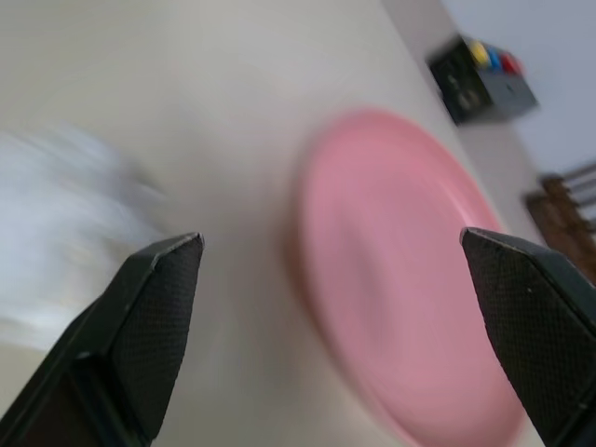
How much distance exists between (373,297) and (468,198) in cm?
16.3

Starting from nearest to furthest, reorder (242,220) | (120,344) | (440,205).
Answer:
(120,344) → (242,220) → (440,205)

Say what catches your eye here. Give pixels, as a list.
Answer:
- pink plate (410, 306)

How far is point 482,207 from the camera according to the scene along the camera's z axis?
12.26 inches

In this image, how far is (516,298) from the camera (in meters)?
0.076

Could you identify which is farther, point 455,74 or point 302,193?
point 455,74

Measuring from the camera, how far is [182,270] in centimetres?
8.7

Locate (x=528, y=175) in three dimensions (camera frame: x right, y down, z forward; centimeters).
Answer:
(35.5, -7.2, 54.7)

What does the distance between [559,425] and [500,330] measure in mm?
21

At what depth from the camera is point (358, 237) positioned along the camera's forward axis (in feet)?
0.707

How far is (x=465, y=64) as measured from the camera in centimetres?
40.6

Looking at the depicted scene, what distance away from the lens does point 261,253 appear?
0.560 ft

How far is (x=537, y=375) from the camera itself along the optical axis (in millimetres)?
69

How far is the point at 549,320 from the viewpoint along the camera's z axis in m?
0.066

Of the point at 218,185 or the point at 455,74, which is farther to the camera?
the point at 455,74

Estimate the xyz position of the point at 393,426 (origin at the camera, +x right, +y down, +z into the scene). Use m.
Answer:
(0.046, 0.093, 0.167)

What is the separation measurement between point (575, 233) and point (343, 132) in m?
0.447
